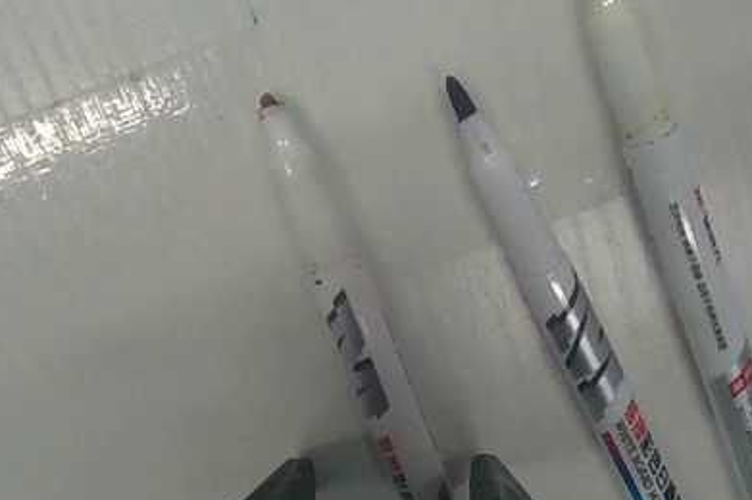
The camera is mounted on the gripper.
Query: For the green-tipped pen at pixel (x=683, y=224), what's the left/right correction for the gripper, in cm?
Result: 5 cm to the right
Query: Is the blue-tipped pen at pixel (x=570, y=331) left or right of the gripper, and by how much, in cm?
Result: 3 cm to the right
Query: Approach-axis distance from fingertips to the green-tipped pen at pixel (x=683, y=224), please. Give it in cm.
Result: 2 cm
Query: How far off are the gripper fingertips from the yellow-tipped pen at pixel (x=356, y=339), in cm?
Result: 3 cm
